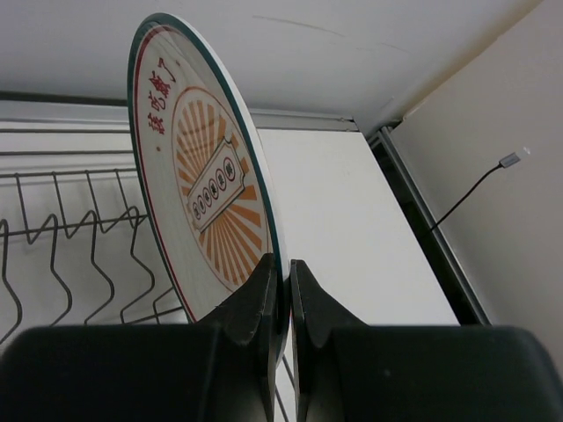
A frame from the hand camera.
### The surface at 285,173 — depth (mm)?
559 mm

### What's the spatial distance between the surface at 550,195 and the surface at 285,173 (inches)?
20.9 in

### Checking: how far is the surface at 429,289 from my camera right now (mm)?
625 mm

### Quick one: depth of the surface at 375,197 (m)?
0.662 m

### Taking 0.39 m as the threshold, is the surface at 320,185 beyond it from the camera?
Yes

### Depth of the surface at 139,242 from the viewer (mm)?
382 mm

